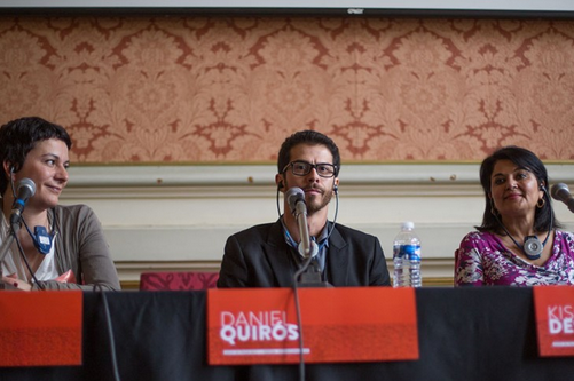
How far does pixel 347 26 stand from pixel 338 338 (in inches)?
78.1

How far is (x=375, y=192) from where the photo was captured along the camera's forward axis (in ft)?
9.75

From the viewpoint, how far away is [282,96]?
10.0 feet

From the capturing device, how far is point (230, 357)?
137 cm

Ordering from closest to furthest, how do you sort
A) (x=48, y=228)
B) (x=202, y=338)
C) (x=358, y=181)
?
(x=202, y=338), (x=48, y=228), (x=358, y=181)

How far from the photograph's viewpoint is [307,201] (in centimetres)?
213

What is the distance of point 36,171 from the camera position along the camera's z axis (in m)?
2.29

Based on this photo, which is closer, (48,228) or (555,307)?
(555,307)

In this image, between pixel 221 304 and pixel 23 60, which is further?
pixel 23 60

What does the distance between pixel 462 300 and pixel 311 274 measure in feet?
1.01

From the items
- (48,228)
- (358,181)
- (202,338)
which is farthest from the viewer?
(358,181)

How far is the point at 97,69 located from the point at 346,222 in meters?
1.21

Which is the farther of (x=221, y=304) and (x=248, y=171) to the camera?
(x=248, y=171)

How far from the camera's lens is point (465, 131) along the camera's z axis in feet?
9.99

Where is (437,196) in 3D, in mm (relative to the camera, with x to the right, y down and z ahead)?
(618, 23, 2984)

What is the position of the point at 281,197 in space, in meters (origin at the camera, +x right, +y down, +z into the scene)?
(-0.02, 0.03, 2.90)

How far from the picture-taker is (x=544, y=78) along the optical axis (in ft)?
10.1

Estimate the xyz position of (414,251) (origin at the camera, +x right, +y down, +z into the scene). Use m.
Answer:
(0.40, 0.19, 2.26)

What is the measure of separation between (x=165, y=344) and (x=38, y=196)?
1.05m

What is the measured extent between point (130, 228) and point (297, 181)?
1031 millimetres

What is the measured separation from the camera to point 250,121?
305 centimetres

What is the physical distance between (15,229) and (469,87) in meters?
2.01

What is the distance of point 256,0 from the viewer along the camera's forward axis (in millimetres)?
3065
